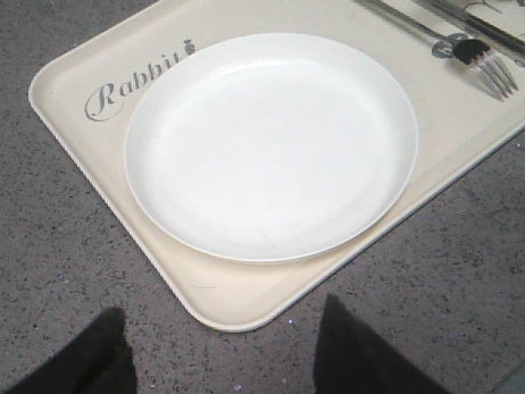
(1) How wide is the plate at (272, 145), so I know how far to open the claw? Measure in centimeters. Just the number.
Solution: 18.1
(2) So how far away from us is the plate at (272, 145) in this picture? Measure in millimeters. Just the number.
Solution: 364
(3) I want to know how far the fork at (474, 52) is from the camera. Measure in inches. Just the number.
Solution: 14.6
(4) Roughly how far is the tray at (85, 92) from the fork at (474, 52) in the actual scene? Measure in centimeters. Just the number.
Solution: 27.3
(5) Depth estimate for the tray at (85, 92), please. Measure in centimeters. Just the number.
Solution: 41.6
